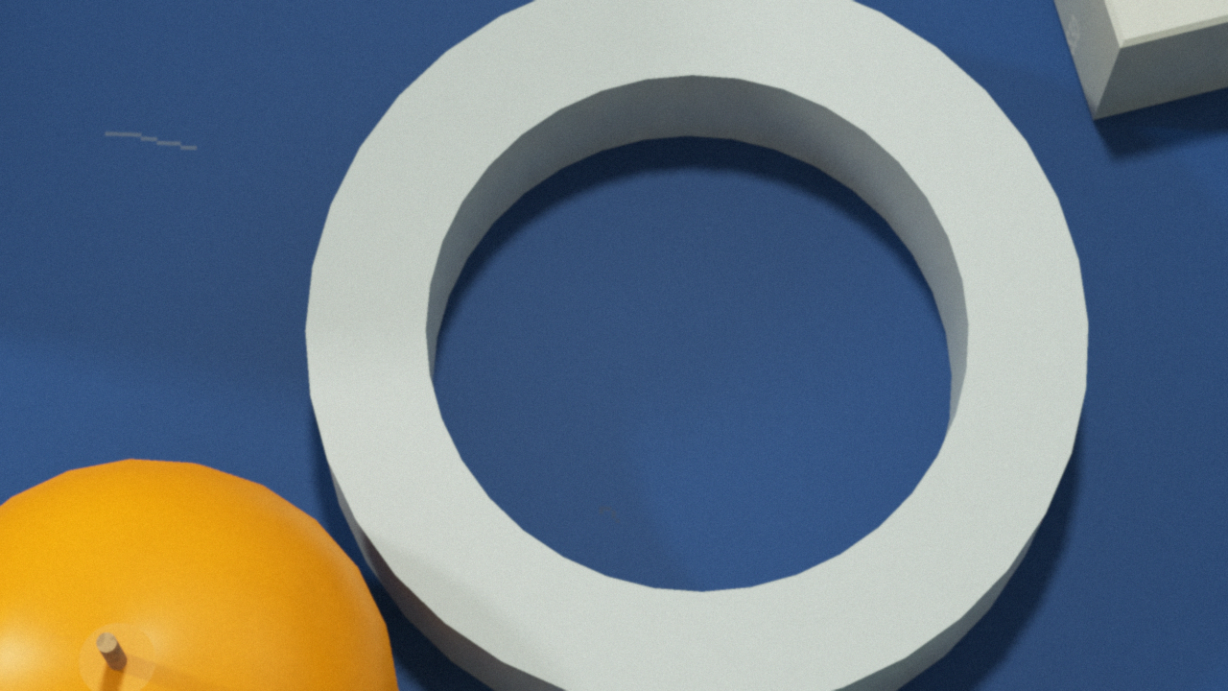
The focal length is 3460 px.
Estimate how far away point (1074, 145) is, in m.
0.518
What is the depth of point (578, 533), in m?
0.499
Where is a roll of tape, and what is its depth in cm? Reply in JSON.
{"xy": [795, 105], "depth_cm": 49.8}
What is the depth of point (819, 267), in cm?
51.2
